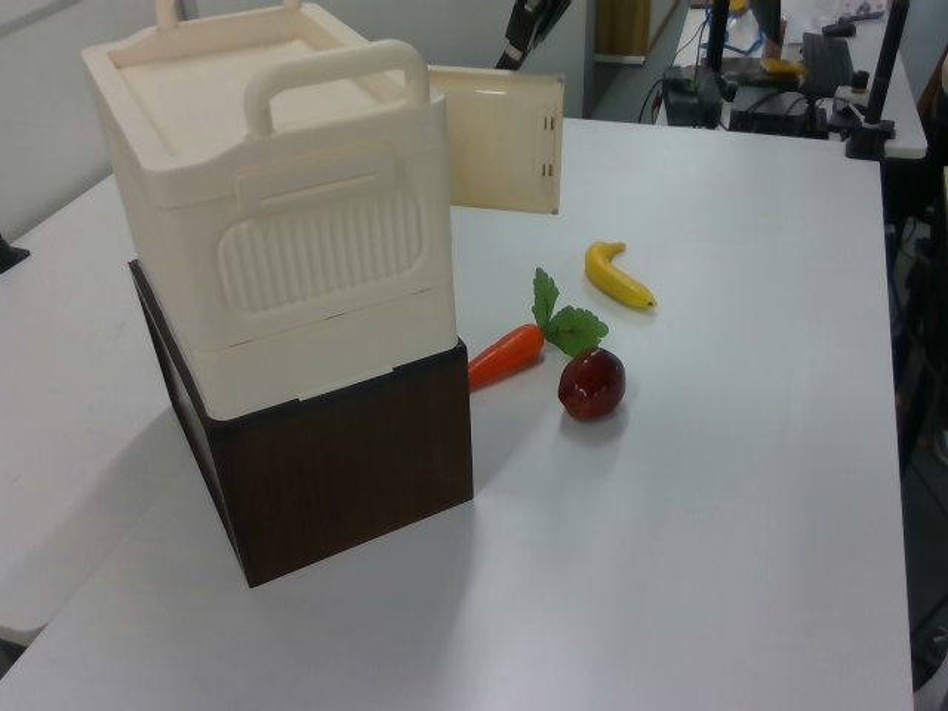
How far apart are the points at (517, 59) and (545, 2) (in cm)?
8.0
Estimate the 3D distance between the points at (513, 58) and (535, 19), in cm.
7.7
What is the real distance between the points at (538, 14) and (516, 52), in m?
0.076
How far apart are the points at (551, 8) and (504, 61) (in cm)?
7.6
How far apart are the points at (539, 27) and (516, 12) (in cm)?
4.7
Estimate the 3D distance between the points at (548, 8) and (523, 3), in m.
0.037
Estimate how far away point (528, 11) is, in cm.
87.6
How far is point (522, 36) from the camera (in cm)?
92.2
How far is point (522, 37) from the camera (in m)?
0.922
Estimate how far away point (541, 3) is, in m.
0.889
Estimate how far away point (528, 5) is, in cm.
87.6
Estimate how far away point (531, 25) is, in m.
0.888
